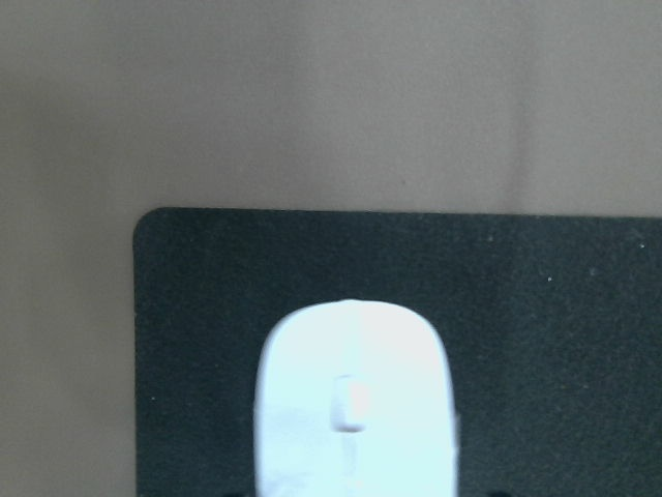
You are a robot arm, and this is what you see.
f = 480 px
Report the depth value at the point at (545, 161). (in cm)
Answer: 15.6 centimeters, roughly.
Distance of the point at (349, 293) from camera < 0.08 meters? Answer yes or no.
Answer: No.
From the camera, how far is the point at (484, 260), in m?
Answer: The depth is 0.159 meters.
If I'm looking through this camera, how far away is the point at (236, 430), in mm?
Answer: I'd estimate 164 millimeters.
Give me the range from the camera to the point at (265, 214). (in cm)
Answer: Its depth is about 15.7 centimeters.
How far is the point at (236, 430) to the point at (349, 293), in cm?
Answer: I'd say 6.1 centimeters.
